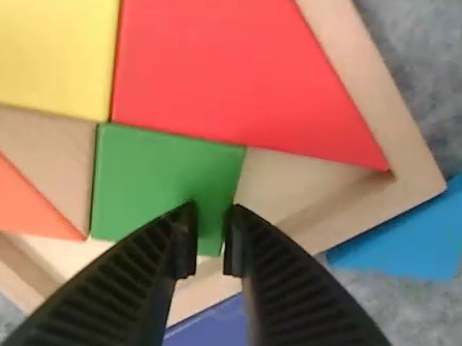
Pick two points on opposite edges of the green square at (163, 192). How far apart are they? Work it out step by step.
Real size ≈ 3.5 cm
Edges: (93, 179), (229, 204)
Size in the image = √((229 − 93)² + (204 − 179)²) = 138 px
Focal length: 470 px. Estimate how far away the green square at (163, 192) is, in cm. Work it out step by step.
Depth = focal length × real size ÷ size in the image = 470 × 3.5 ÷ 138 = 11.9 cm
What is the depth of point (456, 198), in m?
0.115
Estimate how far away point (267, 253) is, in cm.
10.0
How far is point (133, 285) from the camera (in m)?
0.092
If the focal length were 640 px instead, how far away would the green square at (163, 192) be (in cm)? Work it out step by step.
Depth = focal length × real size ÷ size in the image = 640 × 3.5 ÷ 138 = 16.2 cm
